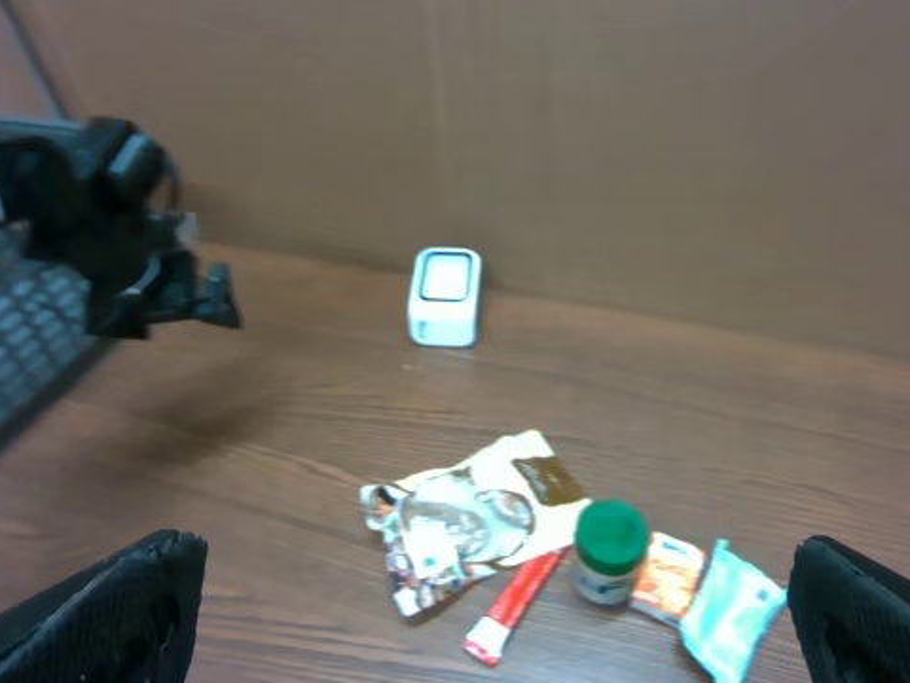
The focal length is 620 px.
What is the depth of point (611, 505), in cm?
57.3
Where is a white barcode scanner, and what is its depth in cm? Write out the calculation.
Pixel: (442, 302)
Opposite edges: (440, 345), (448, 247)
Apparent size = sqrt((448 - 440)^2 + (345 - 247)^2) = 98 px
Actual size: about 14.2 cm
Depth = focal length * actual size / apparent size = 620 * 14.2 / 98 = 89.8 cm
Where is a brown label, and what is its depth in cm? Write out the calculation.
Pixel: (556, 490)
Opposite edges: (535, 458), (566, 504)
Apparent size = sqrt((566 - 535)^2 + (504 - 458)^2) = 55 px
Actual size: about 6.3 cm
Depth = focal length * actual size / apparent size = 620 * 6.3 / 55 = 71.0 cm
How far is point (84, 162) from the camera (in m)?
0.496
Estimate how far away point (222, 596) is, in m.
0.605
